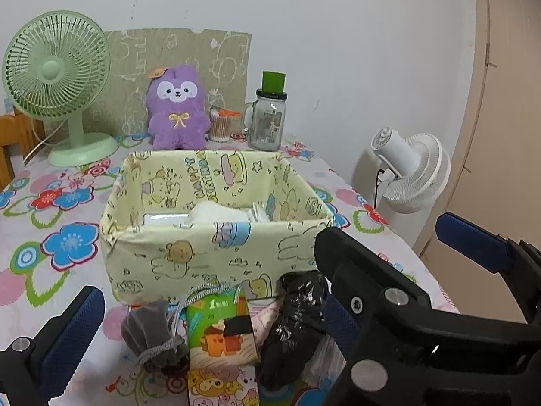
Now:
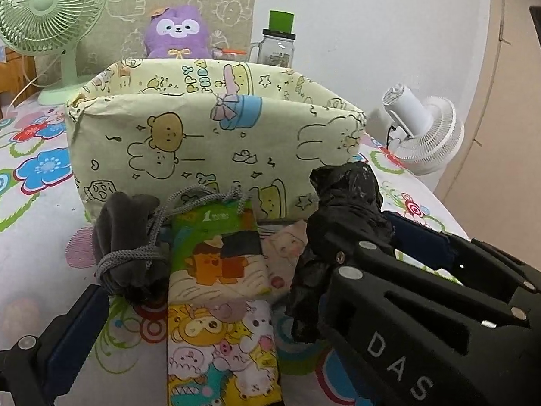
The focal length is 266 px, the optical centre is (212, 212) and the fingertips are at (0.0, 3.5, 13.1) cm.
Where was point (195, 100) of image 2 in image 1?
[201, 230]
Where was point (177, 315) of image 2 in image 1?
[194, 377]
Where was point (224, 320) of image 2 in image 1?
[225, 380]
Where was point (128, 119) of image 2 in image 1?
[152, 244]
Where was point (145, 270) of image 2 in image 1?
[175, 354]
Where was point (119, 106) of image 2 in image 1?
[145, 236]
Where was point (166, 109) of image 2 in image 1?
[179, 238]
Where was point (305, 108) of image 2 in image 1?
[284, 226]
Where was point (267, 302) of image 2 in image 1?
[253, 366]
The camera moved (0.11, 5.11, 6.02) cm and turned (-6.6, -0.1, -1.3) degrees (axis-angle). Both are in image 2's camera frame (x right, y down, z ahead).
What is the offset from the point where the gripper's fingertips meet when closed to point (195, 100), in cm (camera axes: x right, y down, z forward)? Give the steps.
Match in image 1: (201, 230)
Lens distortion: too large to triangulate
Depth by eye ≈ 13.4 cm
Right of the camera ≈ -0.9 cm
Down from the camera ≈ -6.1 cm
Offset = (right, down, depth) - fingertips = (-0.9, -6.1, 13.4) - (0.0, 3.5, 13.1) = (-0.9, -9.6, 0.3) cm
Between the fingers? no
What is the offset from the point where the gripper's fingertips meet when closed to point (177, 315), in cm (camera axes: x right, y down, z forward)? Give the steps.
Match in image 1: (194, 377)
Lens distortion: too large to triangulate
Depth by eye ≈ 12.1 cm
Right of the camera ≈ -1.7 cm
Down from the camera ≈ 5.0 cm
Offset = (right, down, depth) - fingertips = (-1.7, 5.0, 12.1) - (0.0, 3.5, 13.1) = (-1.7, 1.5, -1.0) cm
Between the fingers? maybe
